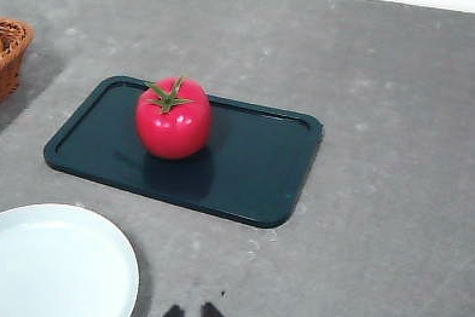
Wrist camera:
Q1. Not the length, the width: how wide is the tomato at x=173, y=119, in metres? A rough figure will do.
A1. about 0.07 metres

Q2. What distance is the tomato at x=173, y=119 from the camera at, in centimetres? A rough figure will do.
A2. about 51 centimetres

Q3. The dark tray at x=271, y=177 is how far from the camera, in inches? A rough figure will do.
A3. about 21 inches

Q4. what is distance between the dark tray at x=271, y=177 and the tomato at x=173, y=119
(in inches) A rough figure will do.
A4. about 4 inches

